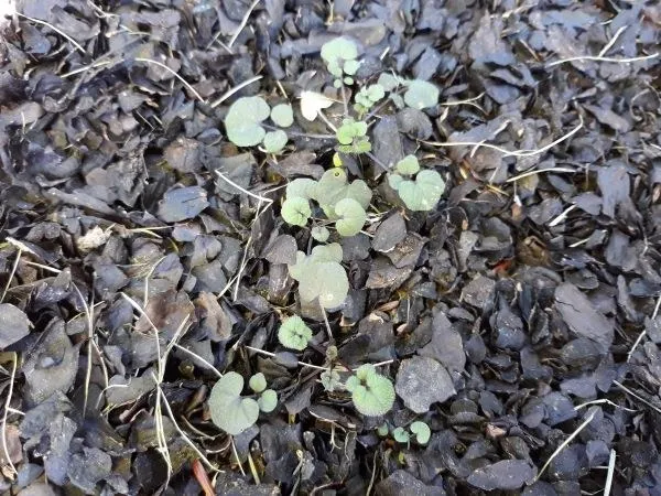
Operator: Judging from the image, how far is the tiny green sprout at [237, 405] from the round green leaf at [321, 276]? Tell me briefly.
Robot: Best guess: 53 millimeters.
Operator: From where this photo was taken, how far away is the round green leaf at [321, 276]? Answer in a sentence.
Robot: The camera is 294 millimeters from the round green leaf at [321, 276].
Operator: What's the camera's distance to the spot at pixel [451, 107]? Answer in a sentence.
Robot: The depth is 335 millimeters.
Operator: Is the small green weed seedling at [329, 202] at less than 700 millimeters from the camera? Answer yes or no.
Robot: yes
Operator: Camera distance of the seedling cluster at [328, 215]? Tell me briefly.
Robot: Maybe 303 millimeters.
